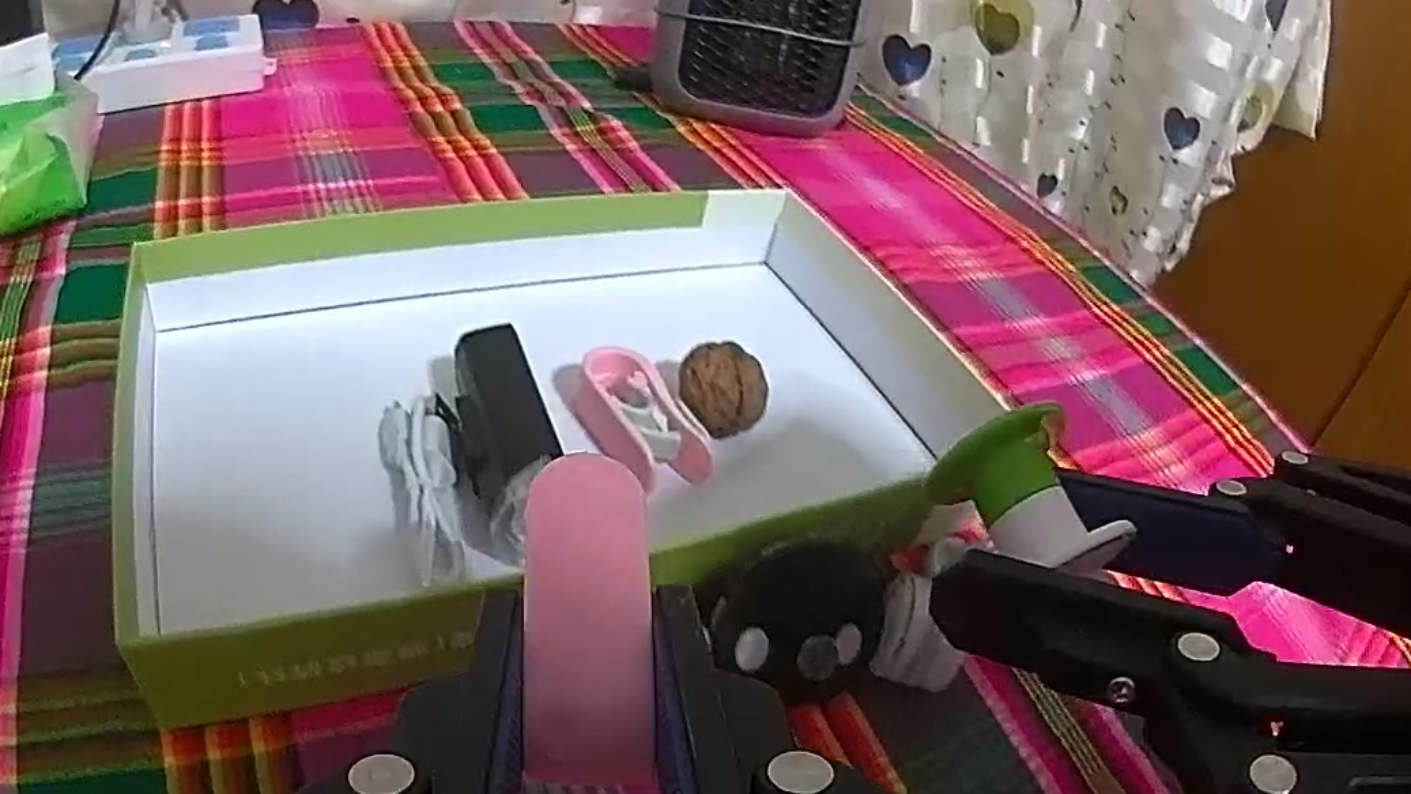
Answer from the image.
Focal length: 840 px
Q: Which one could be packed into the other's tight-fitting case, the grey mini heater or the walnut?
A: the walnut
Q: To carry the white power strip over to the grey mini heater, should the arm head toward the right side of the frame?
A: yes
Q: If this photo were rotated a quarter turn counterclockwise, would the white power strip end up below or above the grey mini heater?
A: below
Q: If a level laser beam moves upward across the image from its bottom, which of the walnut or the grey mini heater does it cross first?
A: the walnut
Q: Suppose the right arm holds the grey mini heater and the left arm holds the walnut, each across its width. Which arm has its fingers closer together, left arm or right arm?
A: left arm
